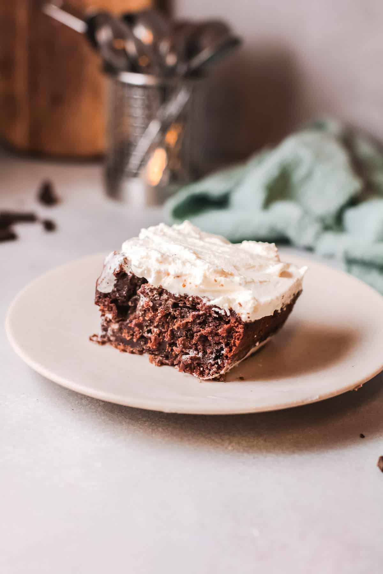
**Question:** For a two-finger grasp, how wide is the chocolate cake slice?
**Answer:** Best guess: 9.5 centimeters.

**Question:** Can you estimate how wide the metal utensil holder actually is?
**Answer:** That'd be about 6.6 centimeters.

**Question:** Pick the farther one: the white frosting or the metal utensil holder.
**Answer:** Looks like the metal utensil holder.

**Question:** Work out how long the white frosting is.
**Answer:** Somewhere around 9.1 centimeters.

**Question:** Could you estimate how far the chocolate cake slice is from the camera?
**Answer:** The chocolate cake slice sits about 47.6 centimeters away.

